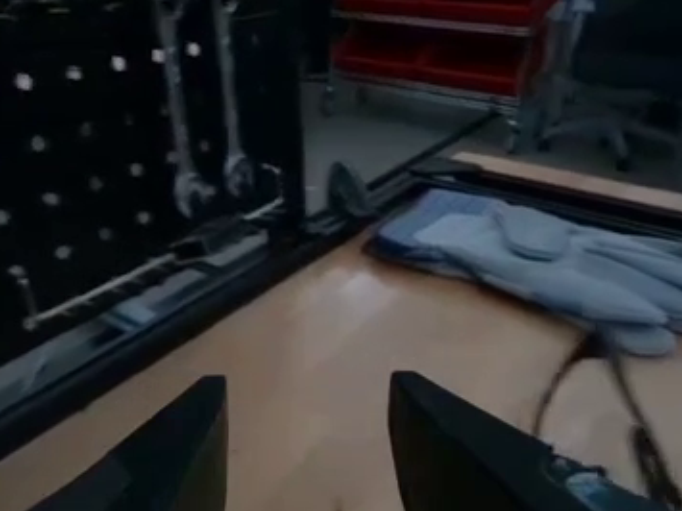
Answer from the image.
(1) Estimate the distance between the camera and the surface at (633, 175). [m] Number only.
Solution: 3.07
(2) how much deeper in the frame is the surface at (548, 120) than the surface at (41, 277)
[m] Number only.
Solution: 3.22
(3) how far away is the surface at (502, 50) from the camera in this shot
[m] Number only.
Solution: 3.33
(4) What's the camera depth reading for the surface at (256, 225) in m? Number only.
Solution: 0.47
